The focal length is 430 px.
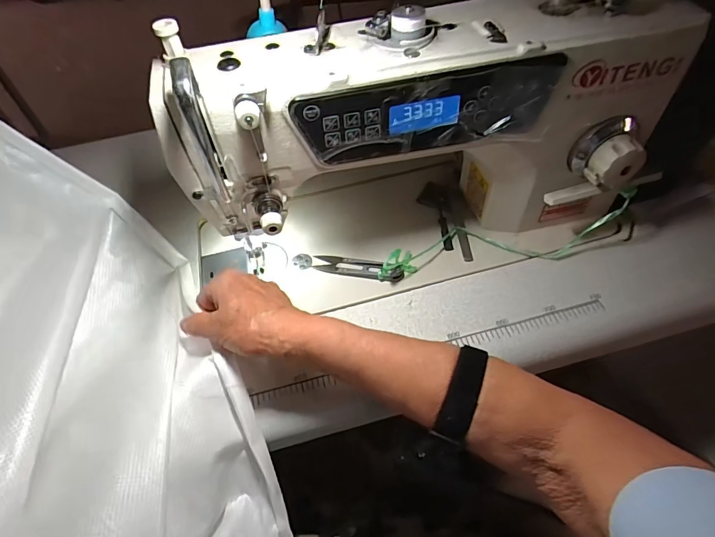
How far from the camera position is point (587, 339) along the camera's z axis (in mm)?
401

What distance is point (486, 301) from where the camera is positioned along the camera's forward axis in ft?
1.385

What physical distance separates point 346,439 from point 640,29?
1.587 feet

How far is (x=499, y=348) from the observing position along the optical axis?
15.62 inches

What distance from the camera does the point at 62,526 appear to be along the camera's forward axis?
0.889ft

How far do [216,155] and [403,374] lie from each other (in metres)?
0.214

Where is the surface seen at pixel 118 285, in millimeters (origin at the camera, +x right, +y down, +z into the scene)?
(-244, 17, 439)

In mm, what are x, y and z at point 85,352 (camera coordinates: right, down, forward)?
(-251, 78, 396)

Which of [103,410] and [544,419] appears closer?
[544,419]

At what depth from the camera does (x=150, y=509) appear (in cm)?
28.7

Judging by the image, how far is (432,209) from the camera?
0.494 m

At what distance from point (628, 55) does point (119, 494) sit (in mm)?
481

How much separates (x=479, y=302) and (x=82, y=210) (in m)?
0.401

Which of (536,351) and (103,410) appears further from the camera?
(536,351)

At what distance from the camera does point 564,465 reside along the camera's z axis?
266 millimetres

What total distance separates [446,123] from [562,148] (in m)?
0.125

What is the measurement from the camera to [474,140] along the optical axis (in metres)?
0.352

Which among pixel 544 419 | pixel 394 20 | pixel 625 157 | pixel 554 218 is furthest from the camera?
pixel 554 218

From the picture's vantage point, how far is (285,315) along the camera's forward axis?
333mm

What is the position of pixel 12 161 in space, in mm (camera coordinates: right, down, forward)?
(-305, -94, 379)

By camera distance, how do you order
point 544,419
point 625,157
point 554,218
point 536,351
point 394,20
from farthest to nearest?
point 554,218
point 536,351
point 625,157
point 394,20
point 544,419

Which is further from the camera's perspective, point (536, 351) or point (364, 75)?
point (536, 351)

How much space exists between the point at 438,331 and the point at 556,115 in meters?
0.214
